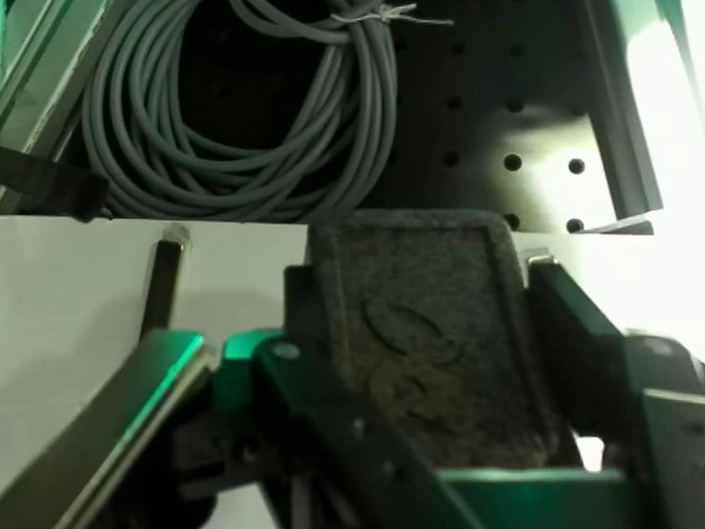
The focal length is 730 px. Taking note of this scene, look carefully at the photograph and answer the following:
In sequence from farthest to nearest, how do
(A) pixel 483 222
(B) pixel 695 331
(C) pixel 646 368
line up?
(B) pixel 695 331 → (A) pixel 483 222 → (C) pixel 646 368

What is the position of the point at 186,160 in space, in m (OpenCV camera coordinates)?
(-0.067, -0.042, 0.289)

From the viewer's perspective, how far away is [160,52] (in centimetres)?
31.3

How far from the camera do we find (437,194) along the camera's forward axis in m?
0.29

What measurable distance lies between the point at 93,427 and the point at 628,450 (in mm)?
74

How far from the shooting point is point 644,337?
132 millimetres

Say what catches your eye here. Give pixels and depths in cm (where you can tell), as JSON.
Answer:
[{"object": "grey cable coil", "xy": [133, 106]}, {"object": "dark grey felt-like block", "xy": [434, 337], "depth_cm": 15.3}]

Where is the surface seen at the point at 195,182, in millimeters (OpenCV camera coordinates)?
(-64, -33, 293)

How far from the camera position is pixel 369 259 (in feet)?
0.53

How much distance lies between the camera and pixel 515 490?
0.10 meters

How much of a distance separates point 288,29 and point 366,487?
249 mm

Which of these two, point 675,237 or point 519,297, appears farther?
point 675,237

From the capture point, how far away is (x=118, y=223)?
0.863 ft

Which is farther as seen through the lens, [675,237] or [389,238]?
[675,237]

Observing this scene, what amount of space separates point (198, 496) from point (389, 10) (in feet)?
0.78

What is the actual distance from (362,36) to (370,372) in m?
0.19

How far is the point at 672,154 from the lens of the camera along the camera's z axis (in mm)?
264

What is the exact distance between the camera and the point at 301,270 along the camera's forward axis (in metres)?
0.16
